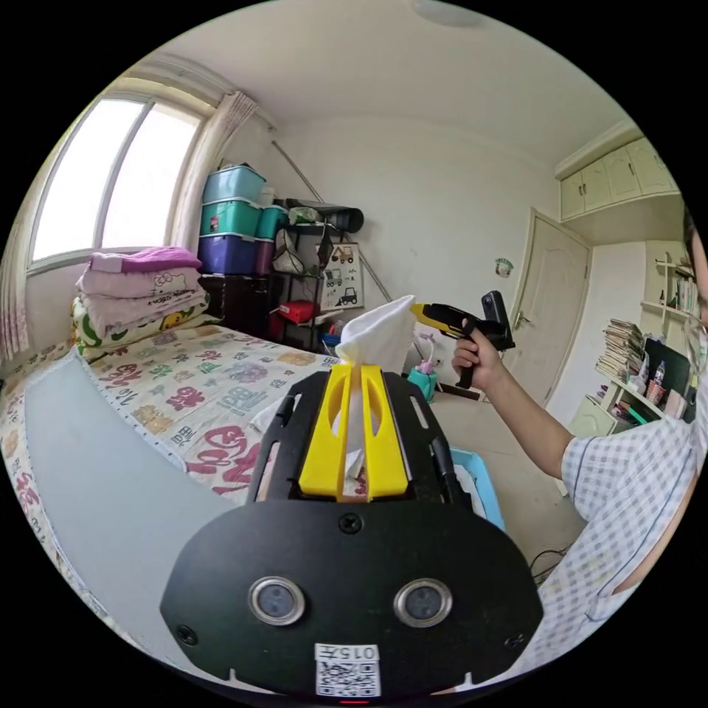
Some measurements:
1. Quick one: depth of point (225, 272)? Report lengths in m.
approx. 2.353 m
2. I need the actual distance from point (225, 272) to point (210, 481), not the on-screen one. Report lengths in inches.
approx. 106.6 in
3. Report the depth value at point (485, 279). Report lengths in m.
approx. 2.937 m
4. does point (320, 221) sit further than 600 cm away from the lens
no
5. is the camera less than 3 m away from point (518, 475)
yes
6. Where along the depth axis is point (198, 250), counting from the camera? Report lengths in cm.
approx. 227.3 cm
